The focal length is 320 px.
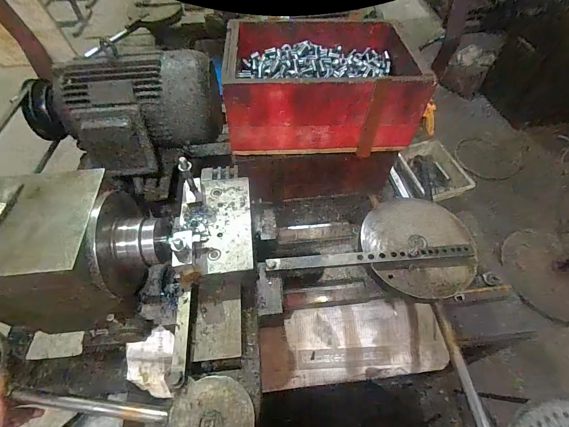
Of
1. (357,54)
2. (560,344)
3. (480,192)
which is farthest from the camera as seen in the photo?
(480,192)

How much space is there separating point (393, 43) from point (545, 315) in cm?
146.0

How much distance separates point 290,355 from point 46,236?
1.370 ft

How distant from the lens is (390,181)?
31.56 inches

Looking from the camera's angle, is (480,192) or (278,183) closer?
(278,183)

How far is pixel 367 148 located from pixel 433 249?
9.02 inches

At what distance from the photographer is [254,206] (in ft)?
1.913

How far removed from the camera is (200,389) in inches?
15.54

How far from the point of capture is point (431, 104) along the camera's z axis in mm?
885

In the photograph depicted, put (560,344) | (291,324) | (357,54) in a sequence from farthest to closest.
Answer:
(560,344) → (357,54) → (291,324)

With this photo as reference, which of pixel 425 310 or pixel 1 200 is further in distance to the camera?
pixel 425 310

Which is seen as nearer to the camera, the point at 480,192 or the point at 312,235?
the point at 312,235

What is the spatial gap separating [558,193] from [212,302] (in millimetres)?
1705

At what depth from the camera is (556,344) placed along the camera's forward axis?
1.411 meters

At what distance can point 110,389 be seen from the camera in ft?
1.923

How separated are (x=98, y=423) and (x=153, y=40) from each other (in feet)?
3.943

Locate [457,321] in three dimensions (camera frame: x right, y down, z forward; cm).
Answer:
(33.8, 21.0, 61.7)

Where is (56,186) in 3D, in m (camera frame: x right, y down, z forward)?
(-0.310, -0.037, 0.429)

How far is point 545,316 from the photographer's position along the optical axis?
4.643ft

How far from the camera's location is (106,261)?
41.1 cm

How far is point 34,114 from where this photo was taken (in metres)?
0.656

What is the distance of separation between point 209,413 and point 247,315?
13.1cm

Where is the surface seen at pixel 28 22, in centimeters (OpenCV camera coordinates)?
(-57.7, -43.2, 71.2)
